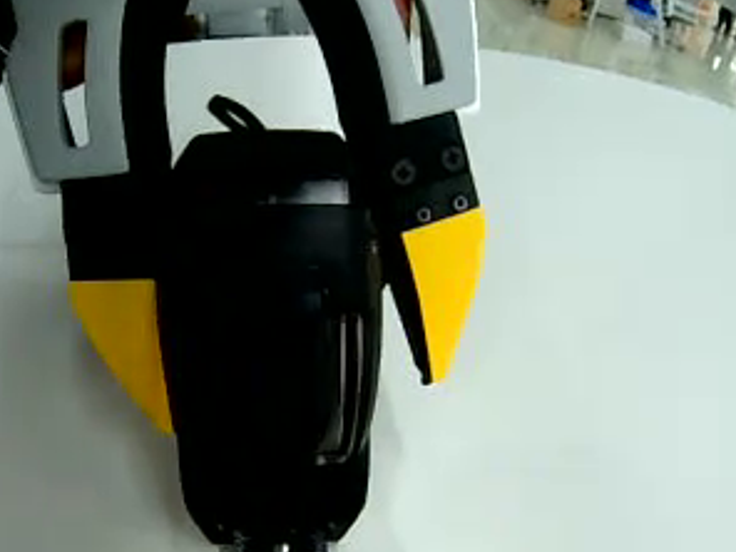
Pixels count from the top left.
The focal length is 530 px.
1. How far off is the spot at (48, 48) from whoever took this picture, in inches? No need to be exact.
4 in
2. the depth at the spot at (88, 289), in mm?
107 mm
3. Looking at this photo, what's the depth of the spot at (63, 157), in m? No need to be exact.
0.10 m
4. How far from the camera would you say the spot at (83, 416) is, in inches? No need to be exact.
6 in
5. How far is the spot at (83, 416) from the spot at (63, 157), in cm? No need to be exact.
9 cm
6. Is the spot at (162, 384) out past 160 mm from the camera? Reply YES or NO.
NO
